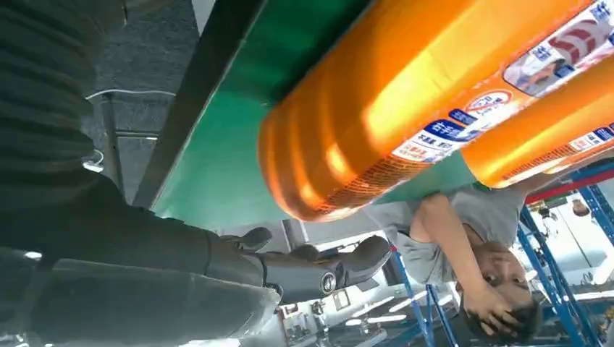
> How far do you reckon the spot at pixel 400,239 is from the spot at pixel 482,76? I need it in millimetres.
924 mm.
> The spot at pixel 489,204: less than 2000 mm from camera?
Yep.
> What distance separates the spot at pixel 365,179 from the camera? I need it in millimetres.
152 mm.
